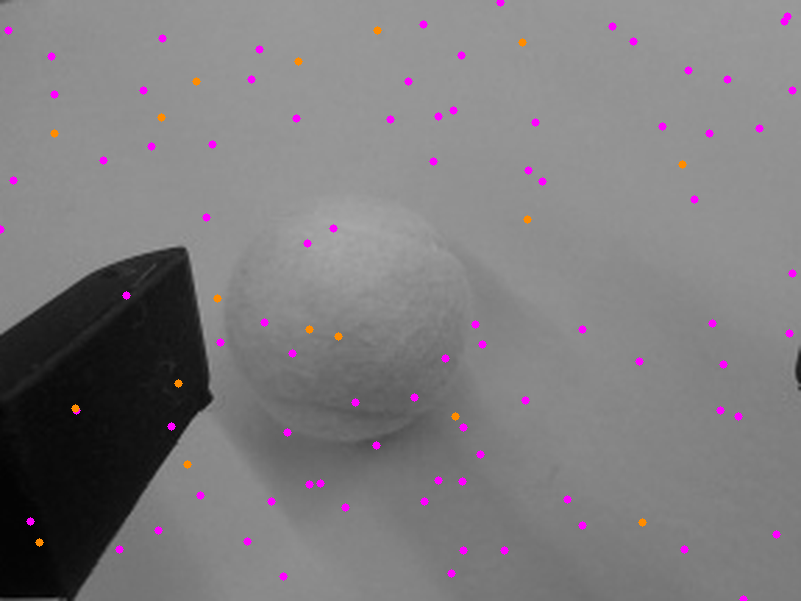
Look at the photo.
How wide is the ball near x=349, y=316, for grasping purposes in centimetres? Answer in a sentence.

The estimated width of the ball near x=349, y=316 is 6.0 cm.

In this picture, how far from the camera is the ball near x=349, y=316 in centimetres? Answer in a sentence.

The ball near x=349, y=316 has a depth from the camera of 13.6 cm.

